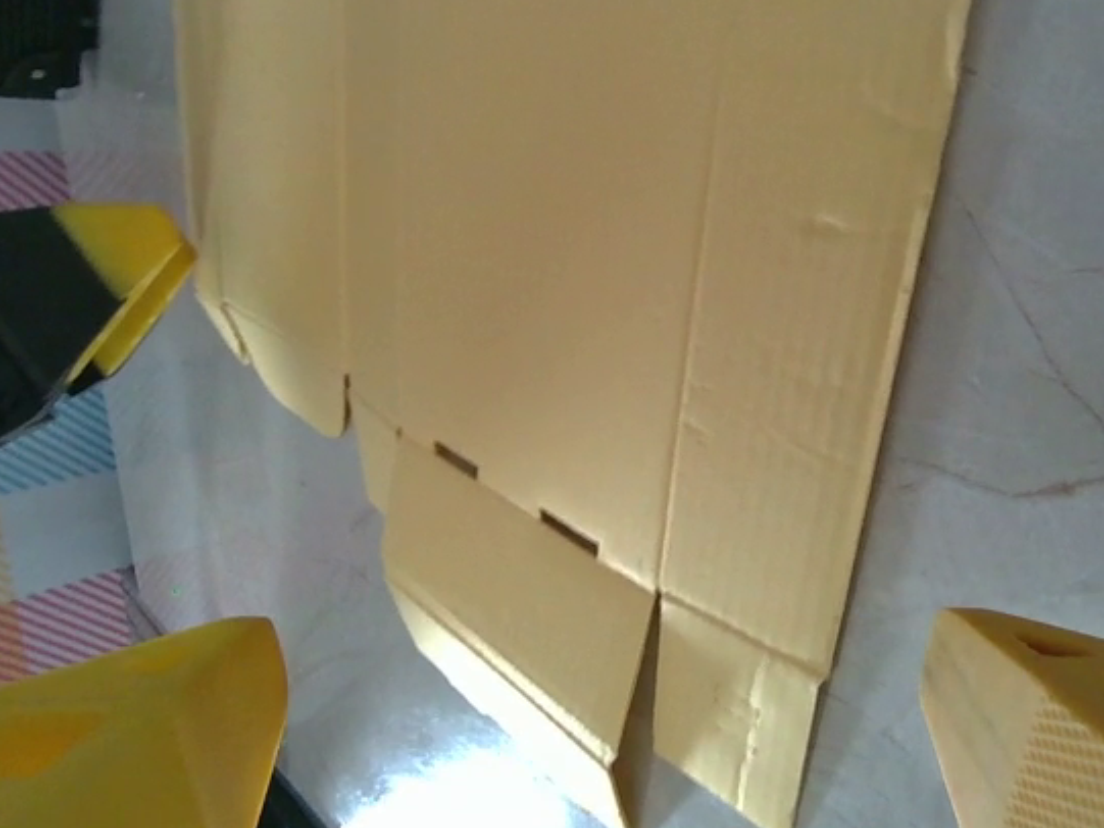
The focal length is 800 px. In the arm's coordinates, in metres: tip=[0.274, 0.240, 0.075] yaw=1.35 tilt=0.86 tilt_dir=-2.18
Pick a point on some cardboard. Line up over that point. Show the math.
Cardboard: pixel (564, 147)
Spot straight below the gripper: (876, 517)
Error right in the image ≈ -0.076 m
Error up in the image ≈ 0.066 m
Image right, in the arm's axes = (cos(yaw), sin(yaw)) = (cos(1.35), sin(1.35)) = (0.219, 0.976)
Image up, in the arm's axes = (-sin(yaw), cos(yaw)) = (-0.976, 0.219)
Move = error right × image right + error up × image up = -0.076 × (0.219, 0.976) + 0.066 × (-0.976, 0.219) = (-0.081, -0.060) m
Goal = tip + move = (0.274, 0.240) + (-0.081, -0.060) = (0.193, 0.180) m
Length of the move = √((-0.081)² + (-0.060)²) = 0.101 m
Lined up before moving (within 0.02 m)? 0.101 ≥ 0.02, so no
